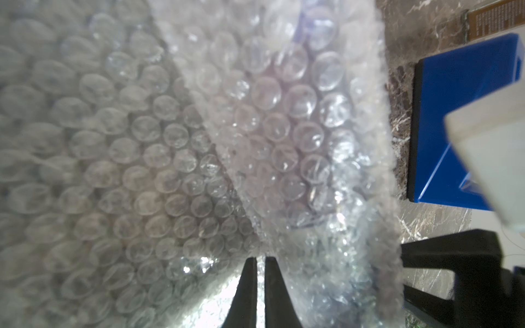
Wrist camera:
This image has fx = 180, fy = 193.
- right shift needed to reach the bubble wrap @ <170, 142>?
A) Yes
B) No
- B
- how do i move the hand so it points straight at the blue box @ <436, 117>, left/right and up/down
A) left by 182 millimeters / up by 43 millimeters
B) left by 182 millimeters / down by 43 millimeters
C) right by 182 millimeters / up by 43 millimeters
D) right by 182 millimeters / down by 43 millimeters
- C
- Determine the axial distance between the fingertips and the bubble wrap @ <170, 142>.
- 11 millimeters
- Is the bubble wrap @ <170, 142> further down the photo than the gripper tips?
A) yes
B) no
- B
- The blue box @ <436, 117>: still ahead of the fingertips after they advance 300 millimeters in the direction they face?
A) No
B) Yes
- A
